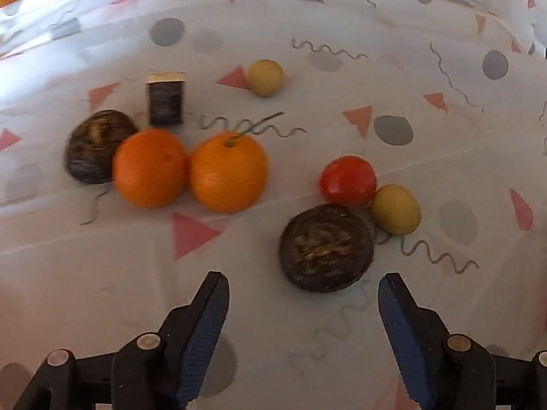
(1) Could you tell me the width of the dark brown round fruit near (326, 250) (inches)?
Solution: 1.7 inches
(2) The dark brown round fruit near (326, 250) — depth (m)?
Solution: 0.138 metres
